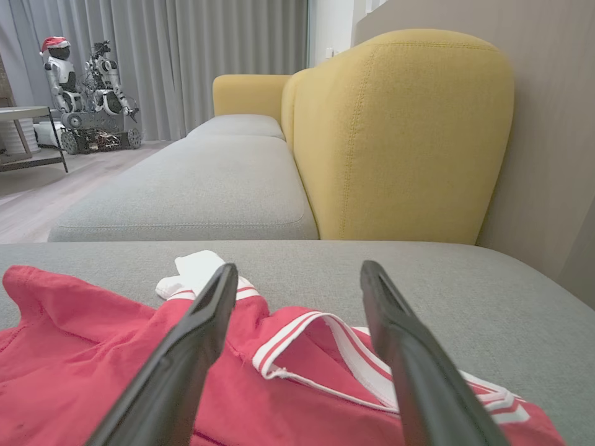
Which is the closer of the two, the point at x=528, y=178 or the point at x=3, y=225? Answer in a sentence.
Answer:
The point at x=528, y=178 is closest.
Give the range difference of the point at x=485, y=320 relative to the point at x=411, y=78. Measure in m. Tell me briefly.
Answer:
-0.190 m.
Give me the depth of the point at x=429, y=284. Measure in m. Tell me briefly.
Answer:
0.356 m.
